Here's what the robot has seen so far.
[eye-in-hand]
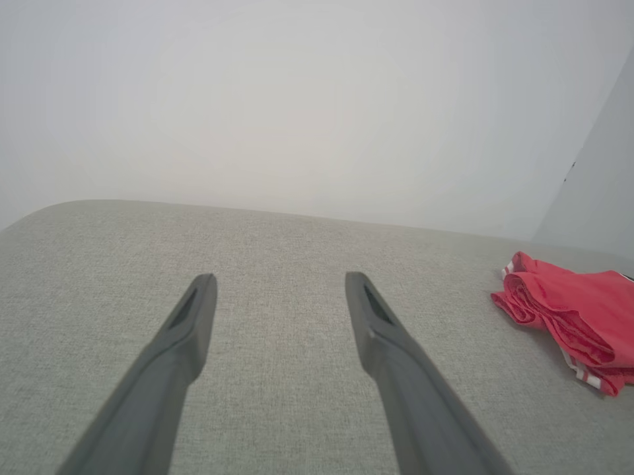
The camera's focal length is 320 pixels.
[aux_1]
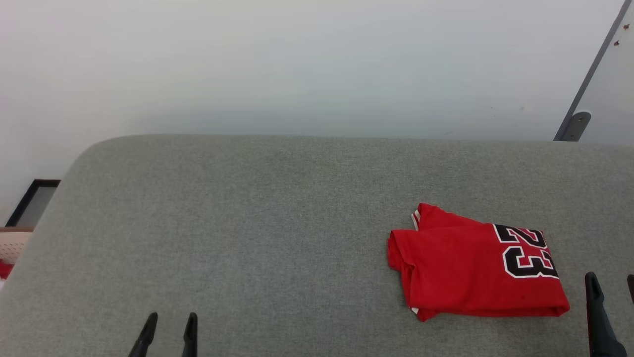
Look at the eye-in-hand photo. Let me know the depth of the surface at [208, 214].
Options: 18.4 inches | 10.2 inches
18.4 inches
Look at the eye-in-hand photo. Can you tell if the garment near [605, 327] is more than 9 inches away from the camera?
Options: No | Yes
Yes
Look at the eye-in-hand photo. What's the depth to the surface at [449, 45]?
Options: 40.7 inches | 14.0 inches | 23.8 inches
23.8 inches
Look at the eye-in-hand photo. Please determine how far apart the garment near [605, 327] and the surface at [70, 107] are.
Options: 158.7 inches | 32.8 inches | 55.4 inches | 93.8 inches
32.8 inches
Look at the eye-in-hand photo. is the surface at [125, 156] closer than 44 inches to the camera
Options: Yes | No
Yes
